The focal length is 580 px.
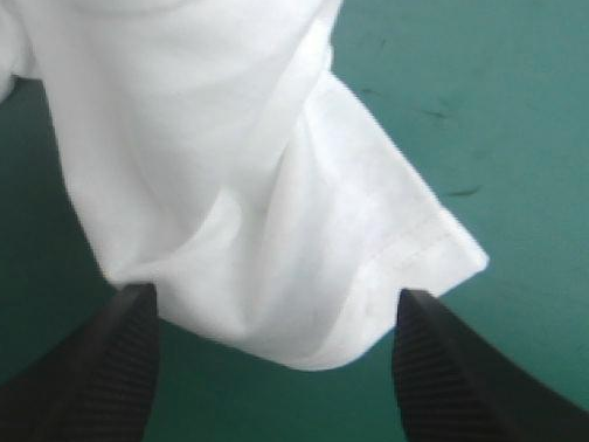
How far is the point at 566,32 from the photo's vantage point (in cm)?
14.3

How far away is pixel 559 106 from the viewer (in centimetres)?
15.0

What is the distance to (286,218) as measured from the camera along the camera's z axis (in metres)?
0.133

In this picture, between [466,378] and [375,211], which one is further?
[375,211]

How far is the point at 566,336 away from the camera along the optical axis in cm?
17.5

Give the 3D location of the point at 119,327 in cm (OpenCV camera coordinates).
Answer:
(-2.9, 1.8, 9.8)

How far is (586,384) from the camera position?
18.2 cm

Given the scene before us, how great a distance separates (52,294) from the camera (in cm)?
15.6

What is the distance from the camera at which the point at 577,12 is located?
14.2 cm

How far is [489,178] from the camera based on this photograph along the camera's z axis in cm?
15.5

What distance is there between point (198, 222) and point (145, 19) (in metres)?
0.045

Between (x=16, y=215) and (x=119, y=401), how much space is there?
0.235ft

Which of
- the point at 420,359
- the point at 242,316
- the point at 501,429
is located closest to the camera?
the point at 501,429

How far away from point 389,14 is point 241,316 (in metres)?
0.080

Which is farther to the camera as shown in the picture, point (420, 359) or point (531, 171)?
point (531, 171)

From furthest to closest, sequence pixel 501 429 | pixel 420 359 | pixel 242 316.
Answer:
pixel 242 316, pixel 420 359, pixel 501 429

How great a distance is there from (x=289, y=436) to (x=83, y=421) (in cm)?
11.0

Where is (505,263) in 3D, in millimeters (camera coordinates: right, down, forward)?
(58, 12, 165)

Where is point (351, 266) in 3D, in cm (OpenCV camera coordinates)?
(1.5, 1.2, 15.2)

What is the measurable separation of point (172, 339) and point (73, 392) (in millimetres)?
86

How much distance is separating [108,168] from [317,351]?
0.237 feet

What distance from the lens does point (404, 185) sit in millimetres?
151

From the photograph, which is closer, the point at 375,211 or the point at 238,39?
the point at 238,39
